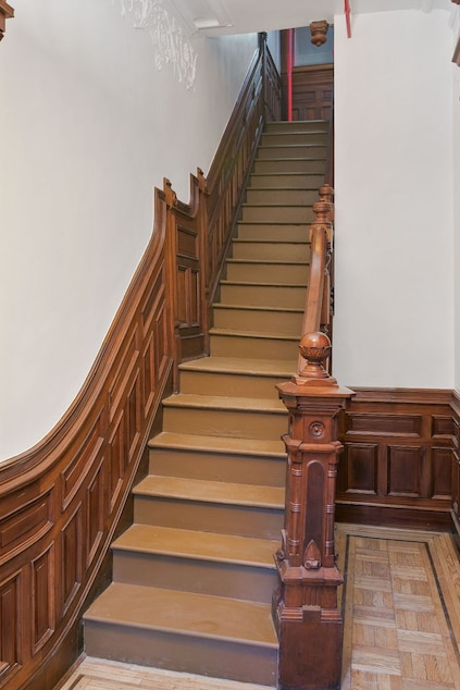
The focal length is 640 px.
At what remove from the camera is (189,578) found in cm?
296

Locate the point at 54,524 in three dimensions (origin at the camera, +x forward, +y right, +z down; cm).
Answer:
(248, -68, 69)

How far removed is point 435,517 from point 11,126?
3.59 m

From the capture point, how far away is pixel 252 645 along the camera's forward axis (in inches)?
102

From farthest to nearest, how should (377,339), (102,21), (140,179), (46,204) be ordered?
1. (377,339)
2. (140,179)
3. (102,21)
4. (46,204)

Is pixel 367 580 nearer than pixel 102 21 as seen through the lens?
No

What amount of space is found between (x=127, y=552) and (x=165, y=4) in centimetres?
309

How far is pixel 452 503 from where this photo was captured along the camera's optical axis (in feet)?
14.0

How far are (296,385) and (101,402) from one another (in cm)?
91

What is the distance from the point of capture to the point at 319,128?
22.8 ft

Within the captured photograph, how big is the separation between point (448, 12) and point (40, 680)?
4.45m

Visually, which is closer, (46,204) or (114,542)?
(46,204)

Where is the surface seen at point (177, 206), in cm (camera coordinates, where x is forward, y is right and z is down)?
(400, -33, -88)

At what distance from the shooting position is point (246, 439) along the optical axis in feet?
11.9

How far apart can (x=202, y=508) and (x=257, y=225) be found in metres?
3.09

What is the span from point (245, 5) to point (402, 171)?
60.2 inches

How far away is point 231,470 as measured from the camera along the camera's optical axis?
342cm

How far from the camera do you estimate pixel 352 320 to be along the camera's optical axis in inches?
179

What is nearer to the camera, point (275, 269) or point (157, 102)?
point (157, 102)

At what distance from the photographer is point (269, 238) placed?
18.0 feet

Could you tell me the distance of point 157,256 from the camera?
361cm

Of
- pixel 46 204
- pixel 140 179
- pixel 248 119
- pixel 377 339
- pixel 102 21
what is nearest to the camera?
pixel 46 204

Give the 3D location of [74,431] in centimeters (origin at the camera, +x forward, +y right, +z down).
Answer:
(262, -64, 35)
